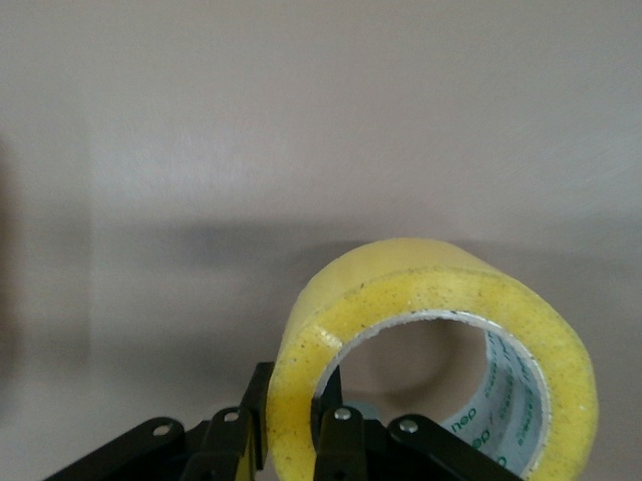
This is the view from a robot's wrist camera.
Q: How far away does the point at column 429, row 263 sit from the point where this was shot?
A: That's 13 centimetres.
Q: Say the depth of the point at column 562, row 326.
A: Approximately 12 centimetres.
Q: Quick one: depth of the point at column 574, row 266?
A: Roughly 20 centimetres.
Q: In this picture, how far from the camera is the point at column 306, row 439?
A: Its depth is about 13 centimetres.
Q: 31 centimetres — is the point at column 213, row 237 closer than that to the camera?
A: yep
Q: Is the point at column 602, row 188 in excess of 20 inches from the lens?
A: nope
